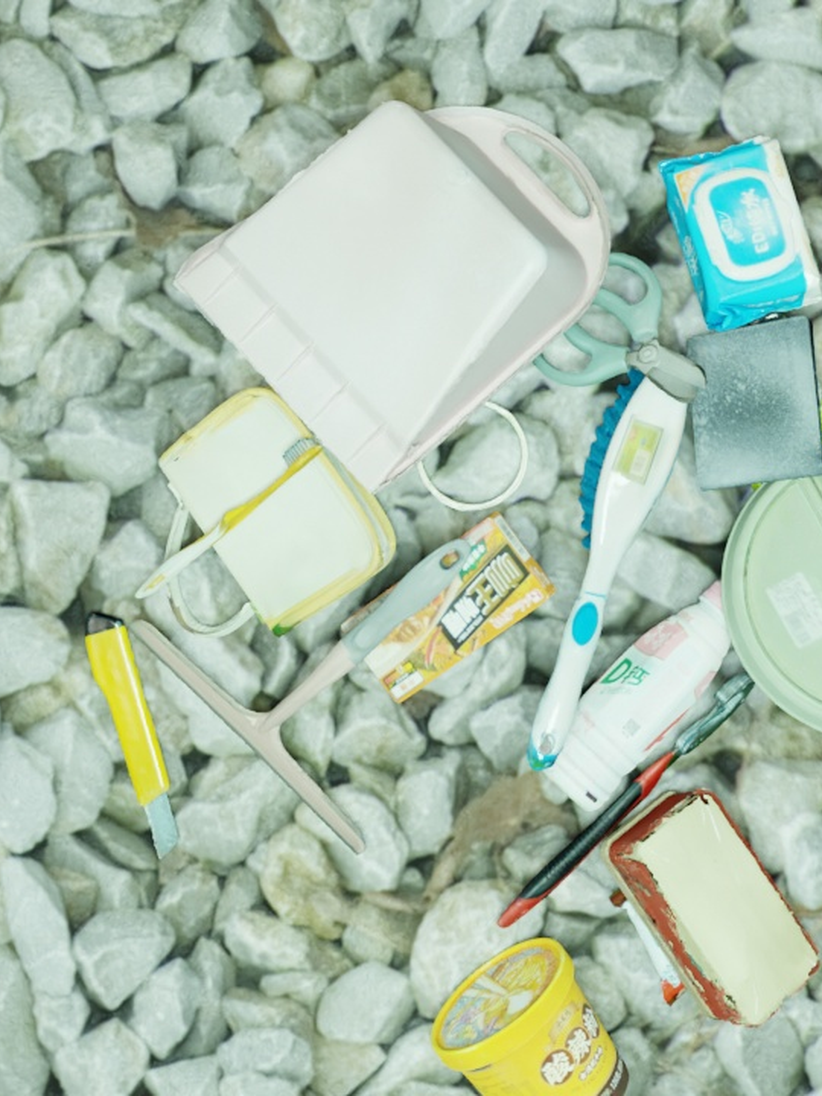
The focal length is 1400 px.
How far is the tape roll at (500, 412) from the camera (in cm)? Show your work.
Edges: (435, 500), (521, 423)
Physical span ≈ 8.8 cm
Span in pixels = √((521 - 435)² + (500 - 423)²) = 115 px
Distance from the camera = focal length × physical span / span in pixels = 1400 × 8.8 / 115 = 107.1 cm
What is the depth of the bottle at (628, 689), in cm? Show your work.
Edges: (725, 618), (550, 794)
Physical span ≈ 18.9 cm
Span in pixels = √((725 - 550)² + (794 - 618)²) = 248 px
Distance from the camera = focal length × physical span / span in pixels = 1400 × 18.9 / 248 = 106.7 cm
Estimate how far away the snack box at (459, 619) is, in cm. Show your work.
Edges: (370, 670), (529, 551)
Physical span ≈ 14.8 cm
Span in pixels = √((529 - 370)² + (670 - 551)²) = 199 px
Distance from the camera = focal length × physical span / span in pixels = 1400 × 14.8 / 199 = 104.1 cm
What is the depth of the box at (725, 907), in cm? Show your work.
Edges: (646, 806), (778, 1010)
Physical span ≈ 18.2 cm
Span in pixels = √((778 - 646)² + (1010 - 806)²) = 243 px
Distance from the camera = focal length × physical span / span in pixels = 1400 × 18.2 / 243 = 104.9 cm
